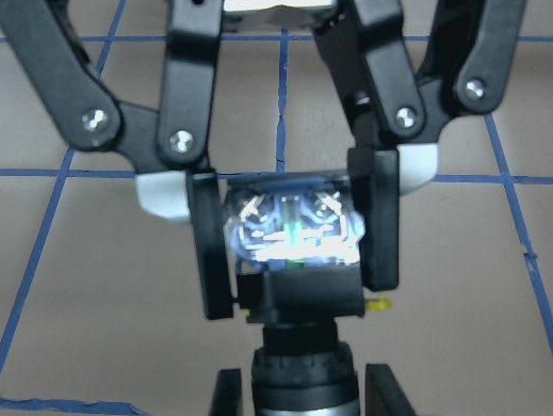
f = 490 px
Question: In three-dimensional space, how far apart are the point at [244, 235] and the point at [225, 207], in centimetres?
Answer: 0.9 cm.

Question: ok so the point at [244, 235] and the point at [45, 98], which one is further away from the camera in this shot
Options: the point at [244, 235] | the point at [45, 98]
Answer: the point at [244, 235]

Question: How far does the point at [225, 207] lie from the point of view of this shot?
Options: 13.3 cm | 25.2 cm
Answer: 13.3 cm

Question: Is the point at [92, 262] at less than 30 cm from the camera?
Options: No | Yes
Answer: No

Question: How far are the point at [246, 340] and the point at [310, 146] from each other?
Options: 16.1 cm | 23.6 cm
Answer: 23.6 cm

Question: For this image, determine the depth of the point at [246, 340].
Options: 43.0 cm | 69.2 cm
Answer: 43.0 cm

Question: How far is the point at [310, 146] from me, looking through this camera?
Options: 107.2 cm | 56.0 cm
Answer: 56.0 cm

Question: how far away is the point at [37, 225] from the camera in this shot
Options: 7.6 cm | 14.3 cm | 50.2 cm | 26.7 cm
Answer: 50.2 cm

